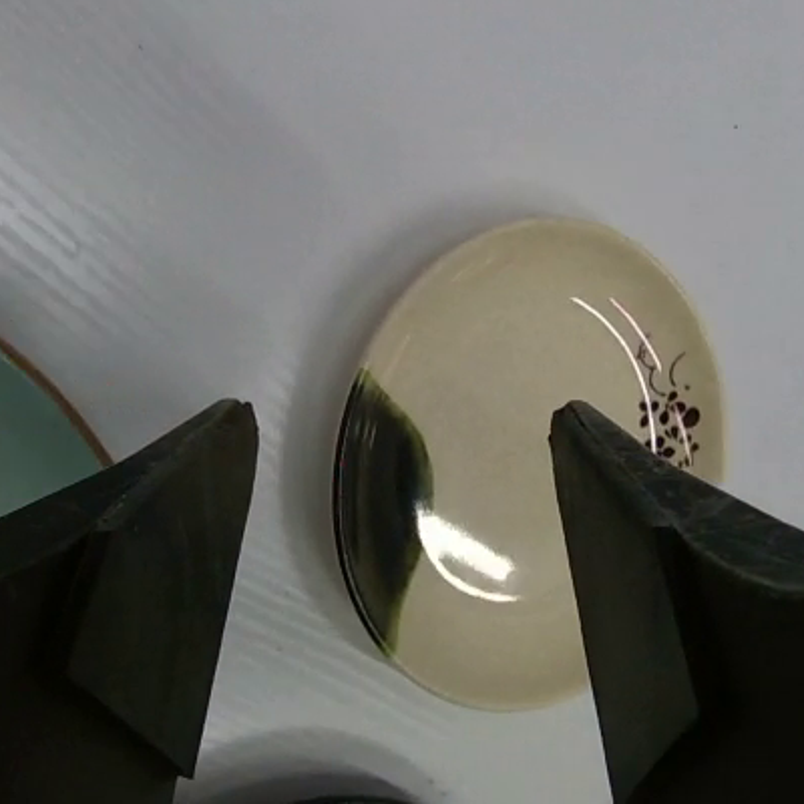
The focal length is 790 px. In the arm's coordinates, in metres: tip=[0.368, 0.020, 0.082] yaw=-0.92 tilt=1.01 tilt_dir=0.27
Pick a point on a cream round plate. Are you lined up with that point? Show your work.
Cream round plate: at (545, 312)
Where the gripper would land if lowered straight down: (276, 398)
Gap right in the picture: about 0.089 m
Gap up in the picture: about 0.024 m
Picture right, in the arm's axes = (cos(yaw), sin(yaw)) = (cos(-0.92), sin(-0.92)) = (0.606, -0.796)
Picture up, in the arm's axes = (-sin(yaw), cos(yaw)) = (0.796, 0.606)
Move = gap right * picture right + gap up * picture up = 0.089 * (0.606, -0.796) + 0.024 * (0.796, 0.606) = (0.073, -0.056) m
Target = tip + move = (0.368, 0.020) + (0.073, -0.056) = (0.441, -0.036) m
Length of the move = sqrt(0.073^2 + (-0.056)^2) = 0.092 m
Lined up (within 0.02 m)? 0.092 >= 0.02, so no
